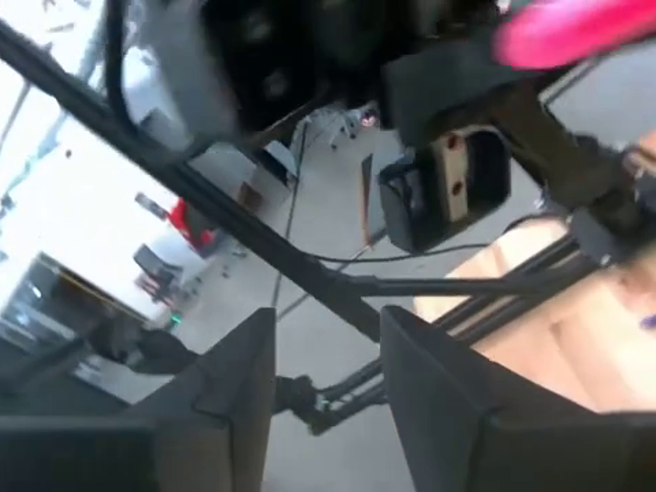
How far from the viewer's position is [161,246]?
570.9 cm

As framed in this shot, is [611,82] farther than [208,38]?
Yes

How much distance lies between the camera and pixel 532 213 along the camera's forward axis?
811 mm

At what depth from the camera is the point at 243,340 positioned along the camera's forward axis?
0.267 feet

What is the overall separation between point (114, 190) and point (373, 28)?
5.840m

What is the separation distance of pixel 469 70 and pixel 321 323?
299.5 centimetres

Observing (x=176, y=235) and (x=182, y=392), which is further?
(x=176, y=235)

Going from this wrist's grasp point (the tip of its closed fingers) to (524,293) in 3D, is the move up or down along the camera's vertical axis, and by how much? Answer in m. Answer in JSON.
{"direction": "down", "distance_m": 0.050}

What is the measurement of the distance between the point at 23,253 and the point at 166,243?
5.487 feet

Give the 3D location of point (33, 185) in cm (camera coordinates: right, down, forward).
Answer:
(-332.9, -69.0, 468.9)

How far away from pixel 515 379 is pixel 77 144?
5939 millimetres

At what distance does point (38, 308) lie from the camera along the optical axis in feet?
15.832

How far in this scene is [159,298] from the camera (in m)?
5.730

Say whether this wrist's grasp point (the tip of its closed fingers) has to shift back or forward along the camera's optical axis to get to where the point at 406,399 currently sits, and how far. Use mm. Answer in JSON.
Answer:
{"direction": "back", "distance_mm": 20}

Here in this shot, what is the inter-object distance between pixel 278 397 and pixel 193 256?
537.2 cm

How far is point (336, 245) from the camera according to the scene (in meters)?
3.667

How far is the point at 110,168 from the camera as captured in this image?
526.0cm

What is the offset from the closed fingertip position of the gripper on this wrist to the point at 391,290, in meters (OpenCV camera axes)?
(0.093, 0.047, 0.566)

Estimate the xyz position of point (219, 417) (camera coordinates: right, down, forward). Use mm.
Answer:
(-14, 22, 55)

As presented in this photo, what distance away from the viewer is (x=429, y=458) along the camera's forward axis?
8.0cm

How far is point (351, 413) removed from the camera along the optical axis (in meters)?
0.831

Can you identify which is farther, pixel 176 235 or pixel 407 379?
pixel 176 235

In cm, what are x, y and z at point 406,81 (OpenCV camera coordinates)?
(2.4, -5.0, 13.7)

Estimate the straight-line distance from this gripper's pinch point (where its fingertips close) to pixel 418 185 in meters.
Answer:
0.088

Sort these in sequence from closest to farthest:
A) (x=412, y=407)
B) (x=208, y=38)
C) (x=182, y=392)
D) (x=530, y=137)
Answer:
(x=182, y=392) → (x=412, y=407) → (x=208, y=38) → (x=530, y=137)

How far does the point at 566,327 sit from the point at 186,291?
590.0cm

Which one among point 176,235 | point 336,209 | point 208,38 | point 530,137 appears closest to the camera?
point 208,38
